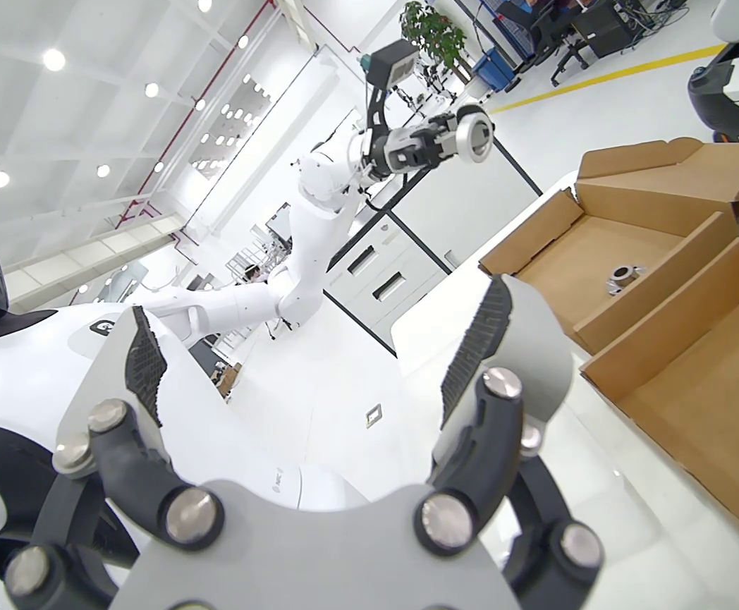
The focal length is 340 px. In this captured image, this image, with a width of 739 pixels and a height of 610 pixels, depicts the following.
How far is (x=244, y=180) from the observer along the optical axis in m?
5.28

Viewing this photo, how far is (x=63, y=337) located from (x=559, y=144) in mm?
3194

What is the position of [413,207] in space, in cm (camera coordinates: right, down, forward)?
(12.2, -29.4, 105.1)

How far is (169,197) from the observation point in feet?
17.50

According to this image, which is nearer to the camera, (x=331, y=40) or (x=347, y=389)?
(x=347, y=389)

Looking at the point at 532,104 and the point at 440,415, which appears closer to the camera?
the point at 440,415

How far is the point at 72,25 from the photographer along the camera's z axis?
2621 millimetres

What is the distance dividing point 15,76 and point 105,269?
286.2cm

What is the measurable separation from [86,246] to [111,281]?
74.6 cm

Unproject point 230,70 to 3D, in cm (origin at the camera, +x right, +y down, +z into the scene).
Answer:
(-222.3, -373.1, 490.6)

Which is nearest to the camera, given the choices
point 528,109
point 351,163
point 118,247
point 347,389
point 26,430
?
point 26,430

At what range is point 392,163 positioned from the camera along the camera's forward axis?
42.1cm

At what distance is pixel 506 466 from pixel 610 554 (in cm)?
37.0

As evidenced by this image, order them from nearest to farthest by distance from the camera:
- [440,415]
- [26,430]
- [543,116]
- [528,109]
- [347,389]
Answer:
[26,430] → [440,415] → [347,389] → [543,116] → [528,109]

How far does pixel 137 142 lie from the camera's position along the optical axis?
437.5 cm

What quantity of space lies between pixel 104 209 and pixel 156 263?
111.7 centimetres

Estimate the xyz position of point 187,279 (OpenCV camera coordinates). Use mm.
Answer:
(-3125, -395, 5342)

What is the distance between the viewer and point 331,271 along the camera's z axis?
111.0cm

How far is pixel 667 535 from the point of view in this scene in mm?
299

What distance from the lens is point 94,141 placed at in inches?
147.01

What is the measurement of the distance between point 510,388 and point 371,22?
21.443ft

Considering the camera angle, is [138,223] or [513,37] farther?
[138,223]

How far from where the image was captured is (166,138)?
488.2 centimetres
